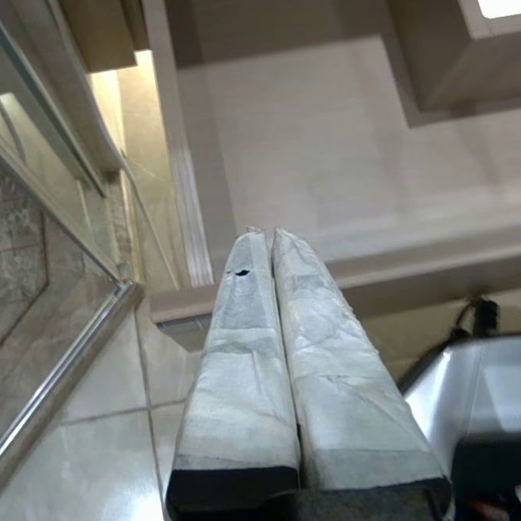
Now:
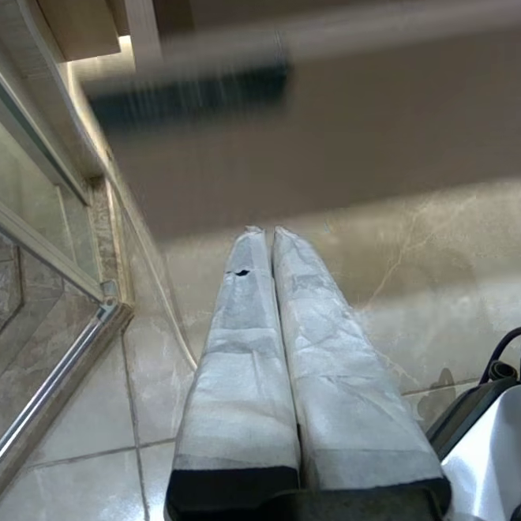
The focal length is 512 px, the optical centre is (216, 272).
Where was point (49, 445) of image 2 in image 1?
[72, 405]
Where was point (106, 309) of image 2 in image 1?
[122, 287]
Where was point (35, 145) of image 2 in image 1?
[65, 144]
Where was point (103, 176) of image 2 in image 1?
[119, 172]
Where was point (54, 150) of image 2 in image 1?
[79, 148]
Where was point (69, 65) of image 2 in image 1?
[94, 77]
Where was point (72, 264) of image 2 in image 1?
[96, 245]
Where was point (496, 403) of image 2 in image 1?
[447, 355]
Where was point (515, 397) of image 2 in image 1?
[463, 350]
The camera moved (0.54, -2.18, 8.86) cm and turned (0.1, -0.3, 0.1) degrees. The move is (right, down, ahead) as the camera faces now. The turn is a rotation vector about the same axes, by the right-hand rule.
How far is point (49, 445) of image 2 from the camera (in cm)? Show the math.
Match in image 1: (72, 405)
Lens distortion: small
Without the rotation = (72, 405) rotated by (-0.1, 0.3, -0.1) degrees = (75, 406)
Disparity in y = 406 - 445 = -39 px
Pixels from centre = 406 - 272 = 134 px
Depth = (focal length × move down - pixels from centre × move ahead) / disparity = (512 × (-2.18) - 134 × 8.86) / (-39) = (-1116.16 - 1187.24) / (-39) = -2303.4 / (-39) = 59.1 cm
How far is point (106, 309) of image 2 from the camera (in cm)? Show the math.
Match in image 1: (122, 287)
Lens distortion: small
Without the rotation = (122, 287) rotated by (-0.1, 0.3, -0.1) degrees = (125, 288)
Disparity in y = 288 - 309 = -21 px
Pixels from centre = 288 - 272 = 16 px
Depth = (focal length × move down - pixels from centre × move ahead) / disparity = (512 × (-2.18) - 16 × 8.86) / (-21) = (-1116.16 - 141.76) / (-21) = -1257.92 / (-21) = 59.9 cm
